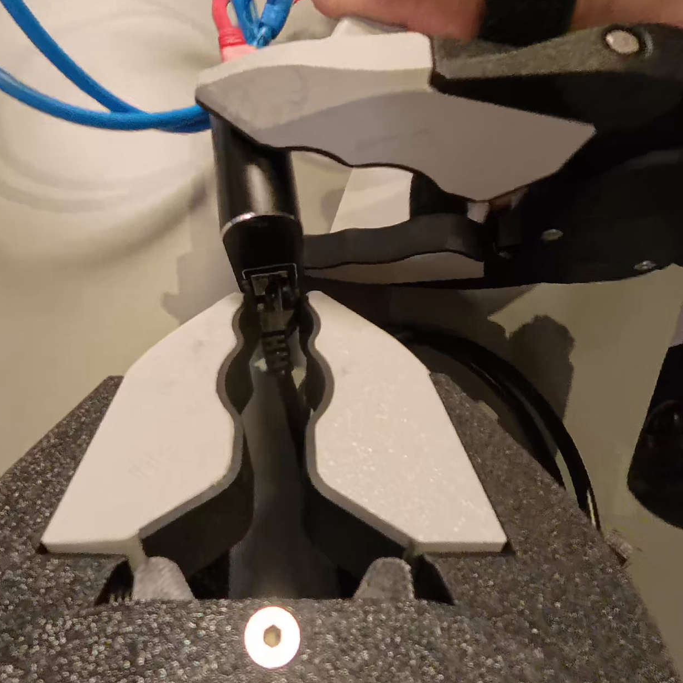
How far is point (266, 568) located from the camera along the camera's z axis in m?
0.156

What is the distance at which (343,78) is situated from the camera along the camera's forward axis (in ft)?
0.322

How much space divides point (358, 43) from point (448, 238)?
0.079 m

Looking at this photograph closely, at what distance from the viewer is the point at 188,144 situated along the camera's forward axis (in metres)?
0.200

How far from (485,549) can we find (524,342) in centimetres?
18.3

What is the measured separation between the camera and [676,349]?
0.147 meters

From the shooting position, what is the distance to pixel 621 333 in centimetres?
26.2

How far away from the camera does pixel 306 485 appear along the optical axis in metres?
0.077

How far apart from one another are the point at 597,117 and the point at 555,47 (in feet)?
0.061

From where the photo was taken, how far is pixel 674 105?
103 mm

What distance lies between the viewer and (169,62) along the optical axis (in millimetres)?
211

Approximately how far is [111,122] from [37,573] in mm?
136

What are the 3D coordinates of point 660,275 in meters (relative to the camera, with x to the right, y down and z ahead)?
(0.179, -0.039, 0.290)

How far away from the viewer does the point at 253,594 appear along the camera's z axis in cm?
15.2

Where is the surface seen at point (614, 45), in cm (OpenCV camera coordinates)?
(5.3, -6.0, 9.9)

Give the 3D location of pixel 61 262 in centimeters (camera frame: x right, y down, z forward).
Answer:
(-11.2, -3.1, 16.1)
